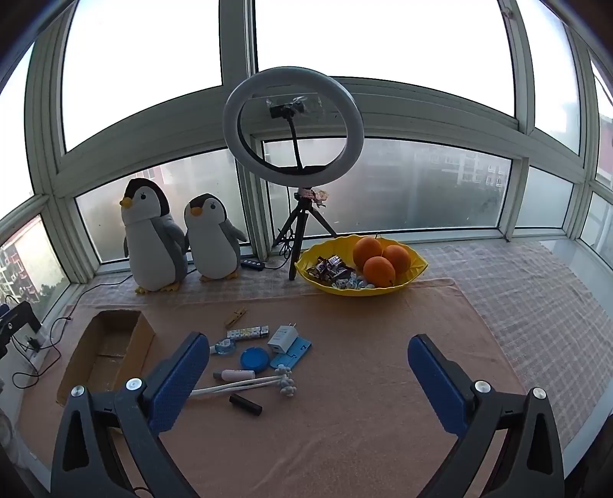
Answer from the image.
[INFO] 3D distance between point <356, 286> and point <289, 71>: 420 mm.
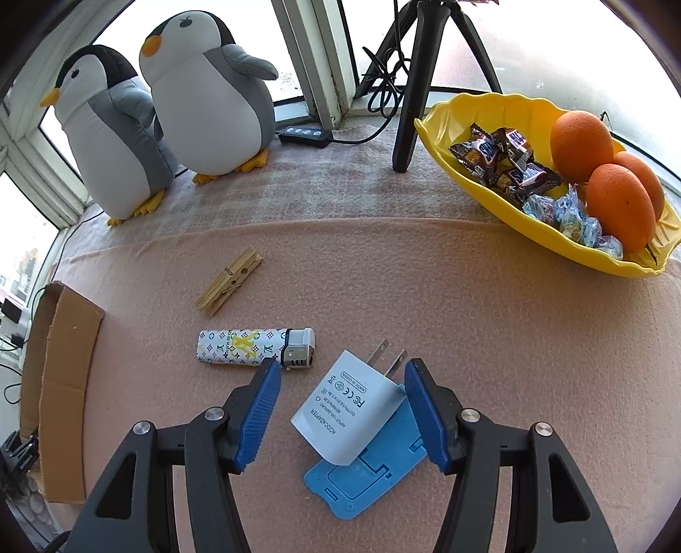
[INFO] 3D distance between point <434, 308> and point <448, 431>: 91 mm.
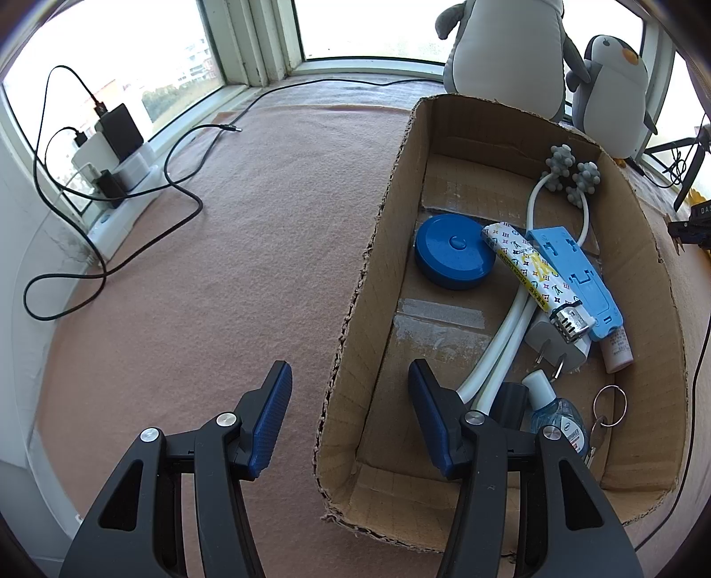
[INFO] 3D distance between point <427, 253> and point <209, 404>: 152 mm.
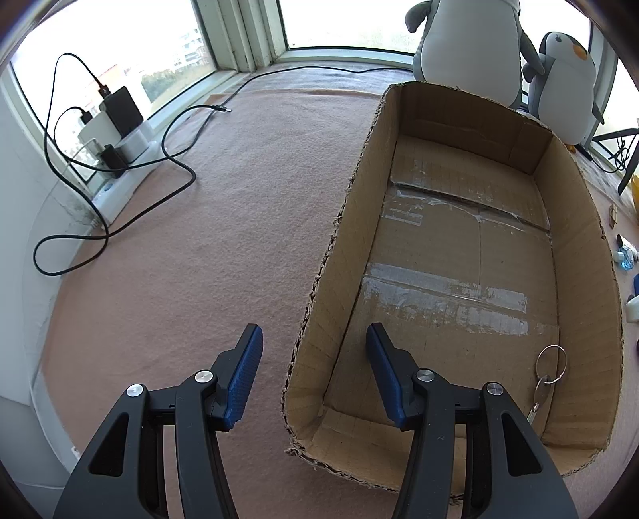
[INFO] 3D distance between point <445, 85> and point <198, 274>: 385 mm.
